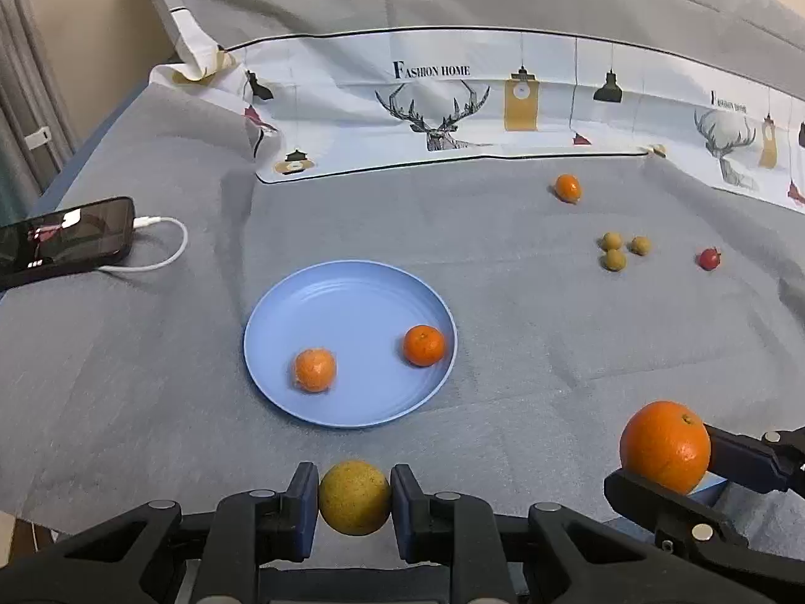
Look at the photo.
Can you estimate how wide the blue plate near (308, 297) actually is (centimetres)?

20.0 centimetres.

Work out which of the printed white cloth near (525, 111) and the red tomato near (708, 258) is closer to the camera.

The red tomato.

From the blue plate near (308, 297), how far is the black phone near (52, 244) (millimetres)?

261 millimetres.

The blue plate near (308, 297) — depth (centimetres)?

47.5 centimetres.

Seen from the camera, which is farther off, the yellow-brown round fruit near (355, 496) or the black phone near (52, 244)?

The black phone.

